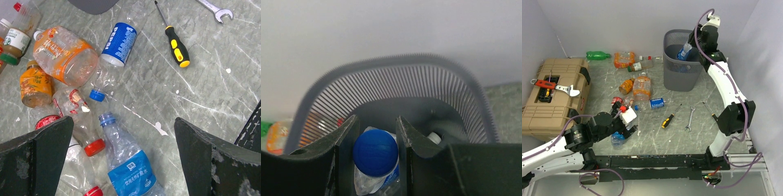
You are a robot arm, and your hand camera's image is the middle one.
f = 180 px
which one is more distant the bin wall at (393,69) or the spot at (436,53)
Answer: The spot at (436,53) is the more distant one.
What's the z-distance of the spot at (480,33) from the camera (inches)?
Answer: About 14 inches from the camera.
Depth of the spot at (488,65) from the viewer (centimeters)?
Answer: Approximately 43 centimeters.
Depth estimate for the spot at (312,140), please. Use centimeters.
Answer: I'd estimate 26 centimeters.
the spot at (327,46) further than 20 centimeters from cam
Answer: yes
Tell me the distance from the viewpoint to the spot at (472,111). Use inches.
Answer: Estimated at 9 inches.
